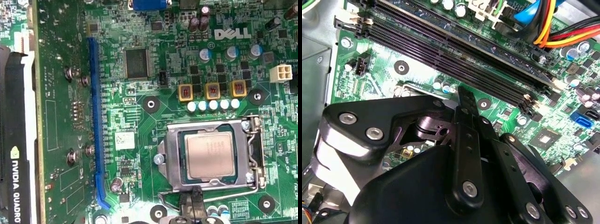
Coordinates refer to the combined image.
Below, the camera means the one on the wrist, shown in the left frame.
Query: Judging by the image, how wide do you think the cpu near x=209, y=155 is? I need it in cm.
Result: about 3.2 cm
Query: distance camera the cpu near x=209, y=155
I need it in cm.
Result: about 15.7 cm
